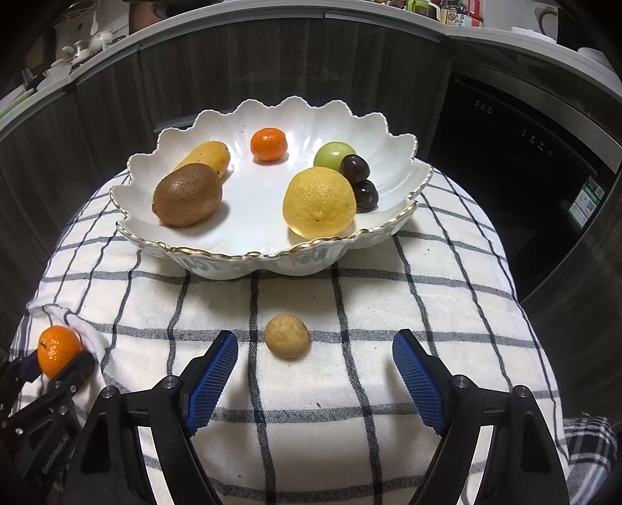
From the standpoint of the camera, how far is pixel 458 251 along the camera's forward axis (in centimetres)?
20.7

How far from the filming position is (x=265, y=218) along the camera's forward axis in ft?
0.684

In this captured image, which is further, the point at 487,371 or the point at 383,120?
the point at 383,120

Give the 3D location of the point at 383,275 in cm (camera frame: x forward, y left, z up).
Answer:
(18.5, -5.5, -0.6)

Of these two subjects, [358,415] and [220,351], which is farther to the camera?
[358,415]

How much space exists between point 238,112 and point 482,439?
431 millimetres

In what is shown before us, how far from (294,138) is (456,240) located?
0.238 metres

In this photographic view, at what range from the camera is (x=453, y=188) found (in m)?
0.278

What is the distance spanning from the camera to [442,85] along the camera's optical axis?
521 mm

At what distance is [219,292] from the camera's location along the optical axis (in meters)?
0.169

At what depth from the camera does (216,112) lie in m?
0.251

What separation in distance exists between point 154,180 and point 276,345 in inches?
8.14

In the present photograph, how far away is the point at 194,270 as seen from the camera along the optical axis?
0.426 ft

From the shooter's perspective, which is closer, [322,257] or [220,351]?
[220,351]

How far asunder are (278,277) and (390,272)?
0.089 m

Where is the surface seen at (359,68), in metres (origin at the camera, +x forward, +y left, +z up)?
(0.524, -0.136, 0.600)

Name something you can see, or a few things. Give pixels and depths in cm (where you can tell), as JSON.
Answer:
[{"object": "dark appliance", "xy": [525, 175]}, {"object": "white scalloped bowl", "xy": [272, 256], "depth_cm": 11.4}, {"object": "small mandarin", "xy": [268, 145], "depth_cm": 24.9}, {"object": "small tan round fruit", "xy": [287, 336], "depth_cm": 13.2}, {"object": "lemon", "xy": [319, 202], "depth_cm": 15.3}, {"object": "green fruit", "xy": [331, 154], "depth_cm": 21.0}]

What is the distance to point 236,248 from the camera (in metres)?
0.185
